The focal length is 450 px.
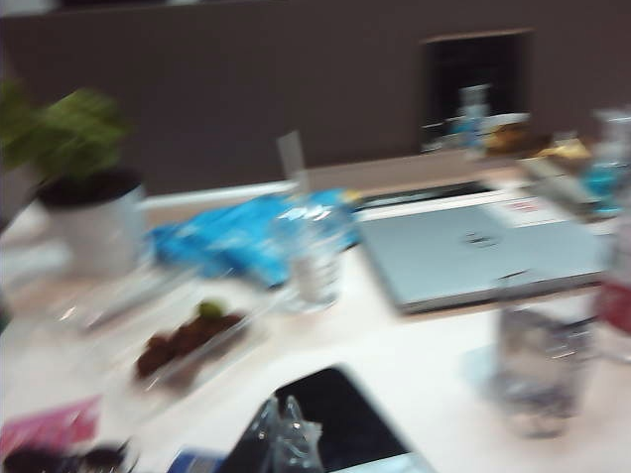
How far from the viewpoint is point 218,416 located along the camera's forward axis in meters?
0.412

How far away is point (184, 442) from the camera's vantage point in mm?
390

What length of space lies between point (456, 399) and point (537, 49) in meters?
0.705

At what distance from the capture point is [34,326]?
1.793ft

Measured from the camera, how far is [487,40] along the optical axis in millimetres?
805

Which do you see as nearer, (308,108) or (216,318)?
(216,318)

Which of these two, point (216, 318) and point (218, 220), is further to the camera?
point (218, 220)

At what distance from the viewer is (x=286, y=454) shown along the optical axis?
80mm

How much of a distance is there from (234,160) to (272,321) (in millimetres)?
403

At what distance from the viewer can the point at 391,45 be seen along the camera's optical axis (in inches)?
30.73

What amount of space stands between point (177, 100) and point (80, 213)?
295 millimetres

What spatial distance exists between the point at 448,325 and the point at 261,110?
1.645ft

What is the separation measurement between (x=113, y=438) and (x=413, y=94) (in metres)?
0.712

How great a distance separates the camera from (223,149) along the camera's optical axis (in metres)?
0.821

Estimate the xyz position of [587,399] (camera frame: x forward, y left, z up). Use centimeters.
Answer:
(40.2, -24.5, -14.6)

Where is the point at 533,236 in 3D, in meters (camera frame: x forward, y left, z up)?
(0.624, -0.303, 0.000)

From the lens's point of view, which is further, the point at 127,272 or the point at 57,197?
the point at 127,272

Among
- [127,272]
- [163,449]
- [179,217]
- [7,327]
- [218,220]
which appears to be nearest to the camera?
[163,449]

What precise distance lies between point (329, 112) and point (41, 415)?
0.625 m

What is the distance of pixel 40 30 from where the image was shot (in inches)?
27.06

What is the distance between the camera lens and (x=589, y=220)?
27.40 inches

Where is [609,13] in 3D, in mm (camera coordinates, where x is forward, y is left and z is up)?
(815, -540, 410)

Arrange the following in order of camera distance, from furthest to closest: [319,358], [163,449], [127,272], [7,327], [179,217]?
1. [179,217]
2. [127,272]
3. [7,327]
4. [319,358]
5. [163,449]
